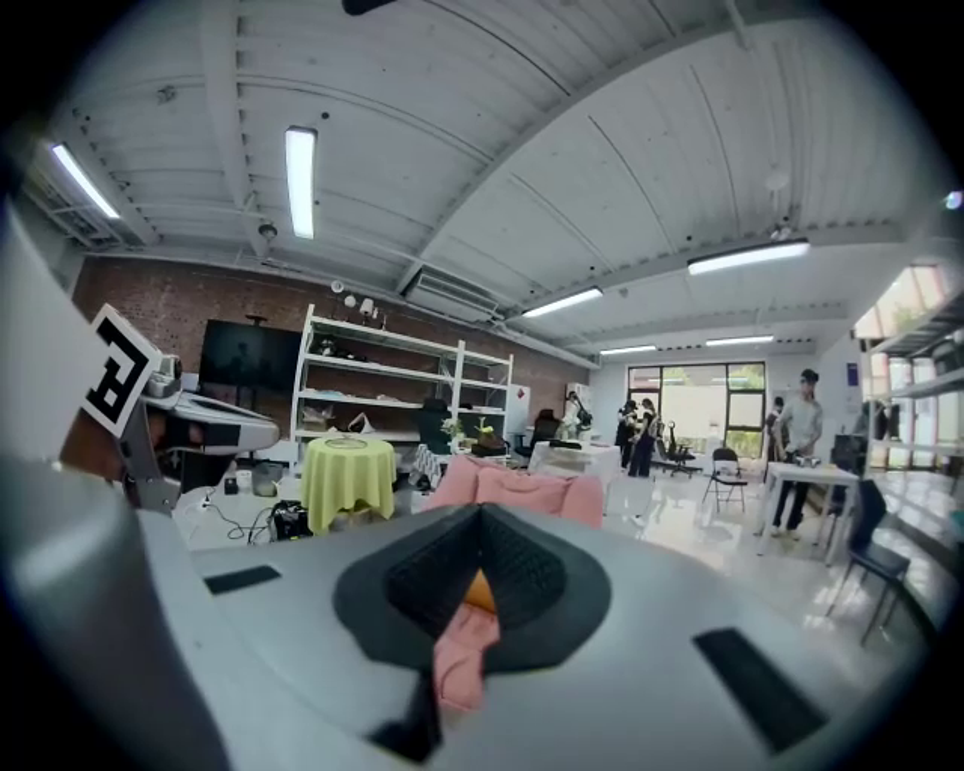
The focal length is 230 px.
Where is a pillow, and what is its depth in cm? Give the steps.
Pixel: (509, 488)
Edges: (478, 484), (563, 497)
Size in pixels = √((563 − 478)² + (497 − 484)²) = 86 px
Actual size ≈ 34.6 cm
Distance from the camera = focal length × actual size / size in pixels = 230 × 34.6 / 86 = 92.5 cm
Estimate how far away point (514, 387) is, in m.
3.798
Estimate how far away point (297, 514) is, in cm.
129.5
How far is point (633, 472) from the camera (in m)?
3.730
